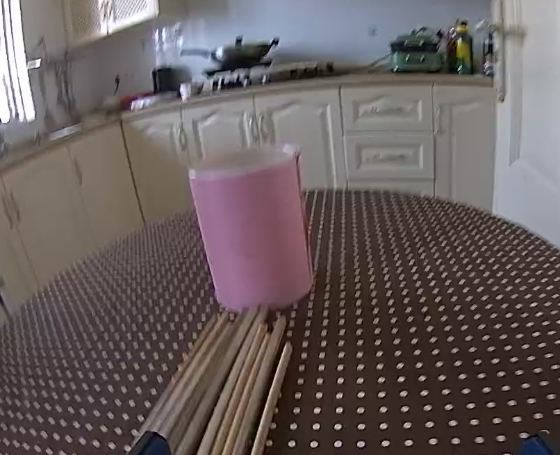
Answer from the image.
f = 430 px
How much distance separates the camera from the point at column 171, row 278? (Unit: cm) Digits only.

41.0

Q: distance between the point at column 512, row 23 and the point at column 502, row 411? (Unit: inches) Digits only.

30.4

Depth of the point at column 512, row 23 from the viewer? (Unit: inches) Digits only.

26.8

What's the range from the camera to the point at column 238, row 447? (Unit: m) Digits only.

0.187

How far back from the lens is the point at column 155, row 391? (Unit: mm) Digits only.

263

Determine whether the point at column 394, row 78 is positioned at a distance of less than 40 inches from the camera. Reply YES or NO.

NO

